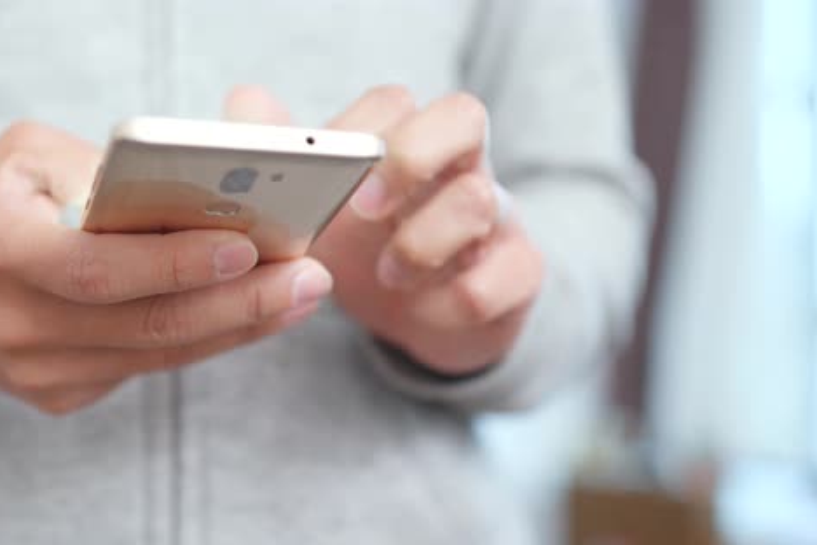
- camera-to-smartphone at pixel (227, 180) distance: 375 millimeters
